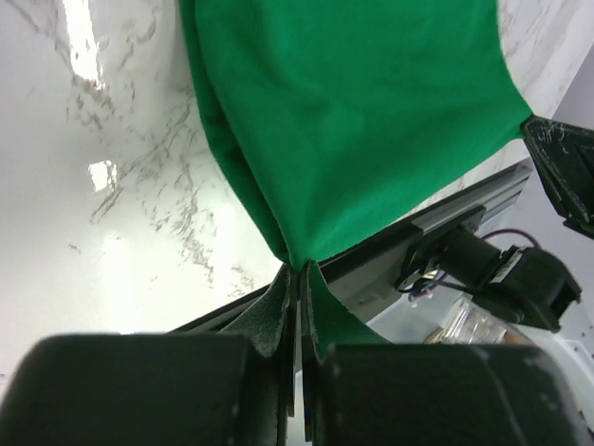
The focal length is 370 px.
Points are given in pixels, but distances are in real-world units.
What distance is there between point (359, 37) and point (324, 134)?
58mm

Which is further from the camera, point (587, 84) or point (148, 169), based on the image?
point (587, 84)

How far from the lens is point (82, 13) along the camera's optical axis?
113 mm

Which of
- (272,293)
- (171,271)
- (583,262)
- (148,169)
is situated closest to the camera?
(272,293)

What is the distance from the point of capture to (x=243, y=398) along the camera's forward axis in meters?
0.036

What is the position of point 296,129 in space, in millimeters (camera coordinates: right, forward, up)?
(0, 164, 41)

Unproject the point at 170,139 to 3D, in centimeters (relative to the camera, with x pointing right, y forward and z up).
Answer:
(-5.3, 15.5, 3.5)

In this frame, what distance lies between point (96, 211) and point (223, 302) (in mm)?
111

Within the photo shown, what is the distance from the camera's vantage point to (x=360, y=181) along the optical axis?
6.81 inches

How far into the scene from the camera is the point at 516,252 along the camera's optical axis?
42.5cm

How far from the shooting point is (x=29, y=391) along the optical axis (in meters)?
0.031

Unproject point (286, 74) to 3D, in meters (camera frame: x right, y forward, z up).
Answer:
(-0.005, 0.162, 0.065)

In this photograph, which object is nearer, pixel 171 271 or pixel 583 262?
pixel 171 271

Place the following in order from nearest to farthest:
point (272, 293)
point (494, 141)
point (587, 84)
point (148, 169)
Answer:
point (272, 293), point (148, 169), point (494, 141), point (587, 84)

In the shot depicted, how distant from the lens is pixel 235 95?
0.499 feet

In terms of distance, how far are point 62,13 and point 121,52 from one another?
19mm

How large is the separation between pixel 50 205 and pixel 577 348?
1.651 ft

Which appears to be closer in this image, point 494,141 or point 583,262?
point 494,141

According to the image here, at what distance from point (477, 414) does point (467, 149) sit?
0.214m

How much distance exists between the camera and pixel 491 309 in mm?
421

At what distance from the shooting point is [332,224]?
0.155 m

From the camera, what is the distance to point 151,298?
19.4 cm

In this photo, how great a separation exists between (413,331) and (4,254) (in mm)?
635
